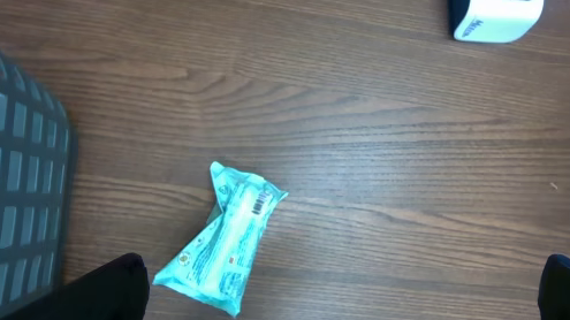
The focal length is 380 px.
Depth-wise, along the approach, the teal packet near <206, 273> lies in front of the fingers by 17.9 cm.
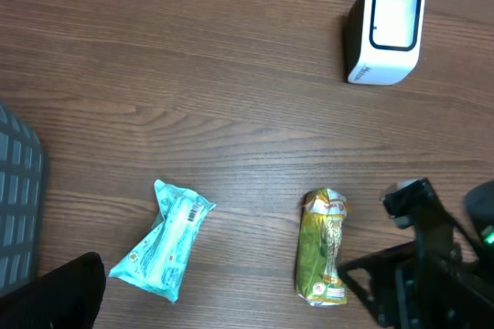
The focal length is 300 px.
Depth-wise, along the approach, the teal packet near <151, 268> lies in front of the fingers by 17.8 cm.
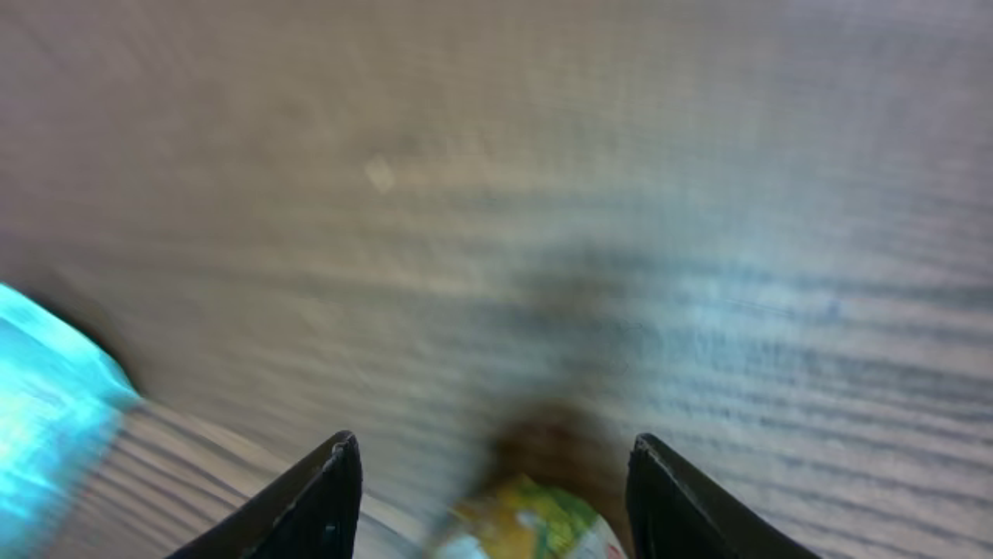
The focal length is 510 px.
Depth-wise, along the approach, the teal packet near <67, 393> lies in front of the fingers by 6.4 cm.
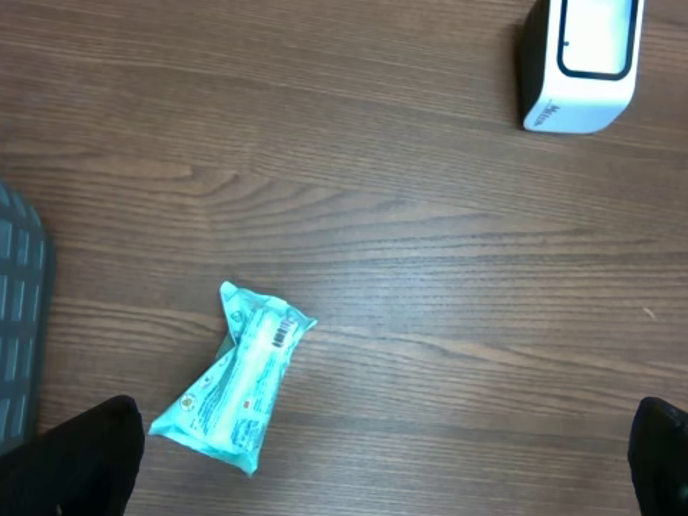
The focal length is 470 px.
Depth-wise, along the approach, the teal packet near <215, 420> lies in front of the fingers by 17.8 cm.
